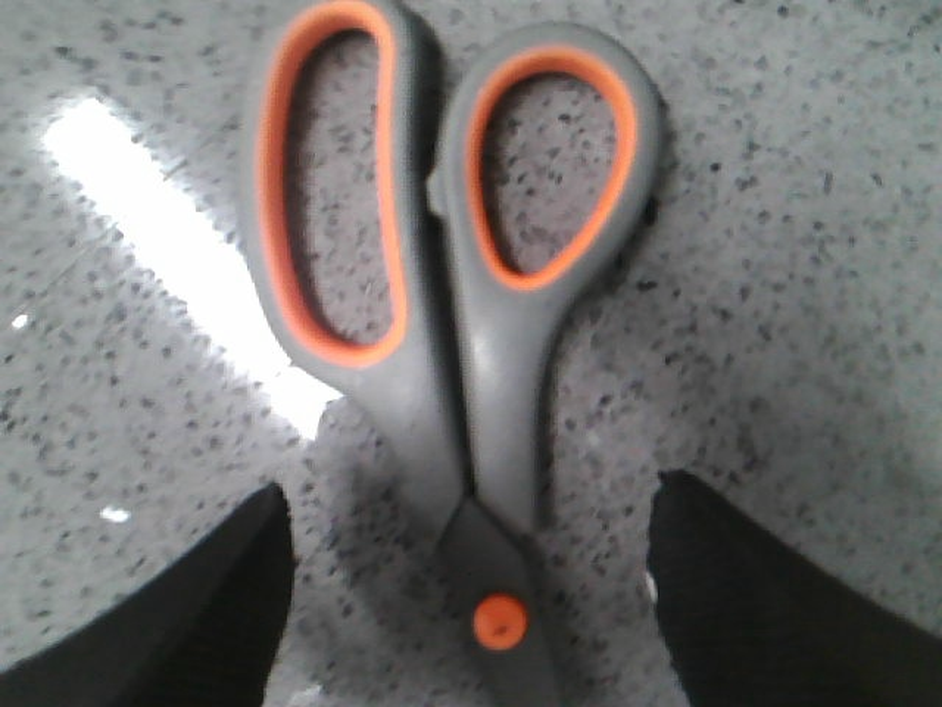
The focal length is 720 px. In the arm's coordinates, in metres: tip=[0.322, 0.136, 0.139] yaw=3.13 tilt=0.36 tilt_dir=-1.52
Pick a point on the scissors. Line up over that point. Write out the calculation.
Scissors: pixel (449, 383)
Spot straight below the gripper: (481, 506)
Gap right in the picture ≈ -0.006 m
Gap up in the picture ≈ 0.024 m
Picture right, in the arm's axes = (cos(yaw), sin(yaw)) = (cos(3.13), sin(3.13)) = (-1.000, 0.012)
Picture up, in the arm's axes = (-sin(yaw), cos(yaw)) = (-0.012, -1.000)
Move = gap right × picture right + gap up × picture up = -0.006 × (-1.000, 0.012) + 0.024 × (-0.012, -1.000) = (0.006, -0.024) m
Target = tip + move = (0.322, 0.136) + (0.006, -0.024) = (0.328, 0.112) m
Length of the move = √(0.006² + (-0.024)²) = 0.025 m
Already lined up (within 0.02 m)? 0.025 ≥ 0.02, so no
